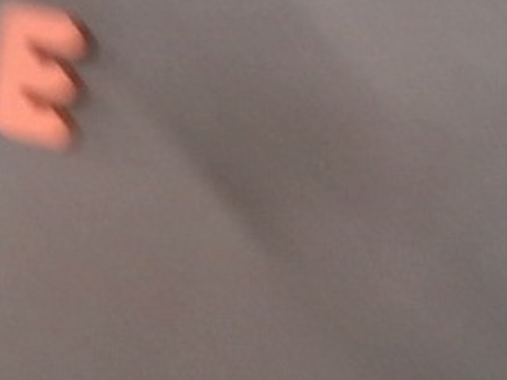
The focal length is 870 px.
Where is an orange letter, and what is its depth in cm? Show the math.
Position in the image: (34, 86)
Opposite edges: (25, 142), (44, 7)
Size in pixels = √((44 − 25)² + (142 − 7)²) = 136 px
Actual size ≈ 3.4 cm
Distance from the camera = focal length × actual size / size in pixels = 870 × 3.4 / 136 = 21.8 cm
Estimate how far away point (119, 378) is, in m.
0.24
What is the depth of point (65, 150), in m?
0.23
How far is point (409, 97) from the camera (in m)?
0.21
